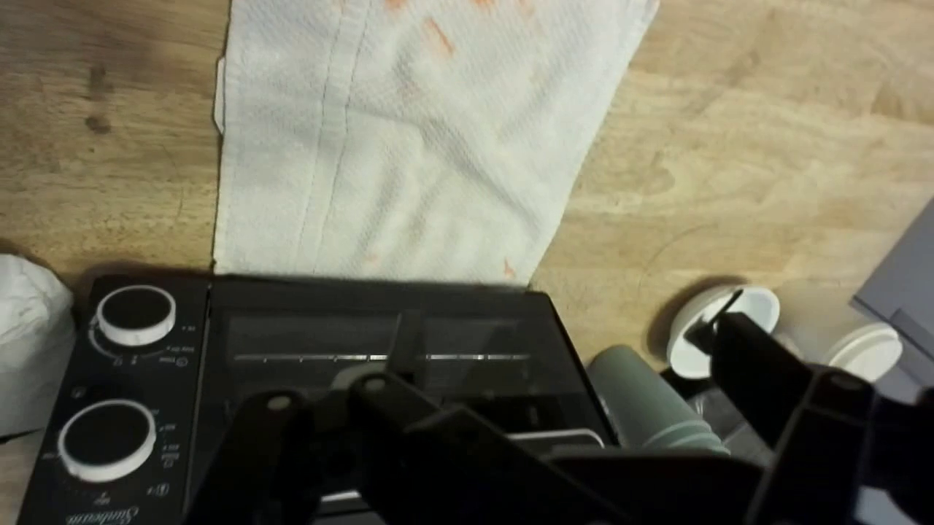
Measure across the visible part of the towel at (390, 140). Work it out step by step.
Physical size ≈ 27.8 cm
Opposite edges: (223, 140), (591, 142)
Size in pixels = √((591 - 223)² + (142 - 140)²) = 368 px
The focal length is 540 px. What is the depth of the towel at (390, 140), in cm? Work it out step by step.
Depth = focal length × physical size / size in pixels = 540 × 27.8 / 368 = 40.8 cm
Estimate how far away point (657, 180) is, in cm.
48.6
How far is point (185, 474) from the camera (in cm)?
29.5
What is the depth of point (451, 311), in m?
0.455
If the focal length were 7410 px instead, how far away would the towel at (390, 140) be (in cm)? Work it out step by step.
Depth = focal length × physical size / size in pixels = 7410 × 27.8 / 368 = 559.8 cm
